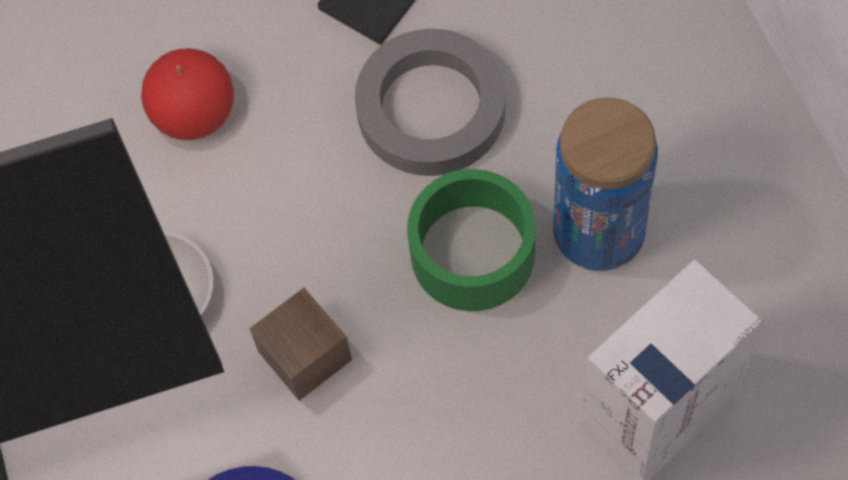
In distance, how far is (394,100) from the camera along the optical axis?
138.2 centimetres

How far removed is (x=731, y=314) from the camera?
3.741 ft

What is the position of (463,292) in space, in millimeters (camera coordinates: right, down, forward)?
(28, 37, 1276)

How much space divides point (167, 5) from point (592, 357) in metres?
0.499

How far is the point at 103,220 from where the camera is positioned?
944mm

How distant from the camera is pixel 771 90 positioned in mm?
1369

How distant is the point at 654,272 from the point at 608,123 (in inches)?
6.44

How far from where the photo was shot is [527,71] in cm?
138.6

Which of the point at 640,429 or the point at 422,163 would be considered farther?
the point at 422,163

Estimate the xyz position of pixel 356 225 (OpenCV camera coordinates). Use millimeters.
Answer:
(-50, -11, 1341)

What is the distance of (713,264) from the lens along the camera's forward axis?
4.313 ft

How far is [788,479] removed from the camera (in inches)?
49.11

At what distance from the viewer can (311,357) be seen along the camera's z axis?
1249mm

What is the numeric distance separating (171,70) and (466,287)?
27.5cm

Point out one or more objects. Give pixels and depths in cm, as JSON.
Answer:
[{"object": "cube", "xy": [301, 343], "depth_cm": 125.3}]

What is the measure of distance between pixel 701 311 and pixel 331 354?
0.271 meters

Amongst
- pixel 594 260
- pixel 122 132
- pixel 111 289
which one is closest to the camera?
pixel 111 289

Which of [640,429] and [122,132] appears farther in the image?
[122,132]
